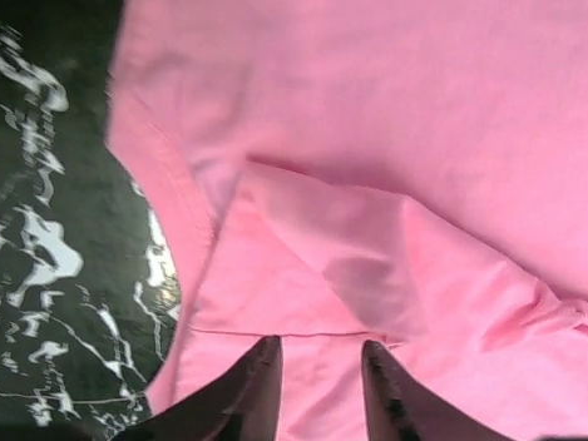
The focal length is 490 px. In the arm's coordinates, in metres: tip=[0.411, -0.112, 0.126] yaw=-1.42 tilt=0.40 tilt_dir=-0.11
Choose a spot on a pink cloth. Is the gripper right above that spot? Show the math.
Pink cloth: at (460, 173)
Going straight down, the gripper lands at: (305, 245)
Offset right in the image ≈ 0.077 m
Offset up in the image ≈ 0.026 m
Image right, in the arm's axes = (cos(yaw), sin(yaw)) = (cos(-1.42), sin(-1.42)) = (0.150, -0.989)
Image up, in the arm's axes = (-sin(yaw), cos(yaw)) = (0.989, 0.150)
Move = offset right × image right + offset up × image up = 0.077 × (0.150, -0.989) + 0.026 × (0.989, 0.150) = (0.037, -0.072) m
Target = tip + move = (0.411, -0.112) + (0.037, -0.072) = (0.448, -0.184) m
Length of the move = √(0.037² + (-0.072)²) = 0.081 m
Lined up (within 0.02 m)? 0.081 ≥ 0.02, so no
